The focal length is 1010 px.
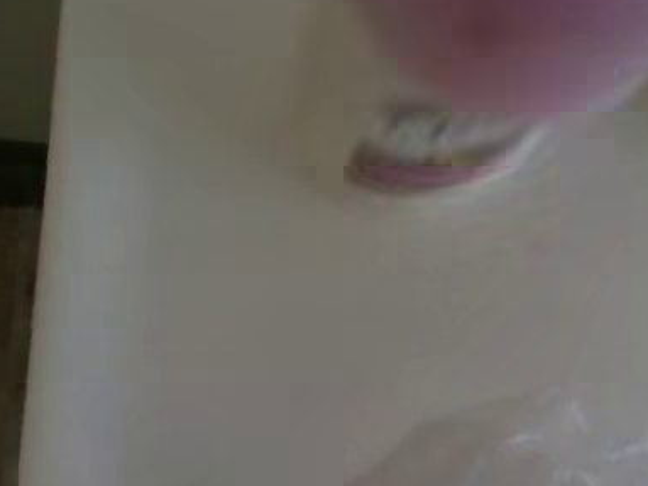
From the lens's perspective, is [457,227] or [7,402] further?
[7,402]

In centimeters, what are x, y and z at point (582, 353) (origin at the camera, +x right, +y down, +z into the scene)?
(4.8, 2.1, 18.8)

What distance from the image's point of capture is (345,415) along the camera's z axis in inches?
7.20

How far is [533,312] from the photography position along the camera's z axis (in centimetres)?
18.8

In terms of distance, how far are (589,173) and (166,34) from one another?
8.2 centimetres

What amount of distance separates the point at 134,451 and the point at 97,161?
0.168 feet

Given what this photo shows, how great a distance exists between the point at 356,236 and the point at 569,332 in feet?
0.144

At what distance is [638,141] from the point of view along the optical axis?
0.631ft

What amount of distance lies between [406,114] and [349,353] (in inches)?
2.78

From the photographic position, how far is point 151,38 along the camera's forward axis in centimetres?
18.3

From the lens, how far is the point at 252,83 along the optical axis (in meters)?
0.185

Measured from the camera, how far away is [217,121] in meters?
0.184

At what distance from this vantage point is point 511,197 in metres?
0.189

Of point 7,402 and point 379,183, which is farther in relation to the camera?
point 7,402

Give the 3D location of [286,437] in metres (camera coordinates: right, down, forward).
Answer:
(-0.007, 0.035, 0.181)

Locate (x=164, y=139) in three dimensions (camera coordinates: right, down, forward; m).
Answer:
(-0.028, -0.018, 0.183)

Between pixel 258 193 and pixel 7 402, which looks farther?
pixel 7 402

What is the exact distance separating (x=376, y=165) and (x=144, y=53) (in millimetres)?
56

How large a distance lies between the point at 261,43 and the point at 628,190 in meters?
0.074

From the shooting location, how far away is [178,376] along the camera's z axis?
18.0 cm

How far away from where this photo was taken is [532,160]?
18.9 cm
